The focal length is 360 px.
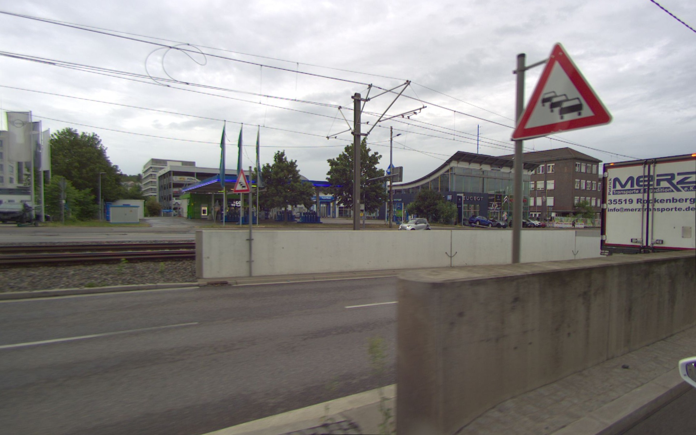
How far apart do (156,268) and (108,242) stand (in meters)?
6.70

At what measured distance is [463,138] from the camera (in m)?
3.49

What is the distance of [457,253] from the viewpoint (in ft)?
52.3

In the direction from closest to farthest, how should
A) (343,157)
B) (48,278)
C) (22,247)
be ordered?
(48,278), (22,247), (343,157)

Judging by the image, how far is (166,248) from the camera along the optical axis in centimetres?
1260

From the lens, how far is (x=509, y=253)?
708 inches

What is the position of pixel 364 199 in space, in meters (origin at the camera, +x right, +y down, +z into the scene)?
(1.69, -2.46, 43.81)

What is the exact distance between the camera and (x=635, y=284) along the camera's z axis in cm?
396

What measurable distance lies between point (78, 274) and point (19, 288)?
4.15 feet

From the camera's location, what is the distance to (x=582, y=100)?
2.88 meters

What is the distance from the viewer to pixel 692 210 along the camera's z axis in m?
10.1

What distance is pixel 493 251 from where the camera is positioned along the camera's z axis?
17.3 metres

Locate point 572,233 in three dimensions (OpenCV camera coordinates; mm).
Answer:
(13190, 765, 21164)

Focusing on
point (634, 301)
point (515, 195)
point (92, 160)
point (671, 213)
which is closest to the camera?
point (634, 301)

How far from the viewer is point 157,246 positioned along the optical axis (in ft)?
45.6

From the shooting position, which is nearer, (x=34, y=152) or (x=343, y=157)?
(x=34, y=152)

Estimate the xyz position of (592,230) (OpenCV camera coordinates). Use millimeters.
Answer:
(8126, 318, 11967)

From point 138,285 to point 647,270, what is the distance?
9946 millimetres

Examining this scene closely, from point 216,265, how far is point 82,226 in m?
21.6

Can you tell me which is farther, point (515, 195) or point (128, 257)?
point (515, 195)

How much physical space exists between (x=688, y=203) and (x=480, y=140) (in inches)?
413

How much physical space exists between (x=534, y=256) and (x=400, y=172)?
66.1 ft

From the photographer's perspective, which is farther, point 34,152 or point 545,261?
point 34,152
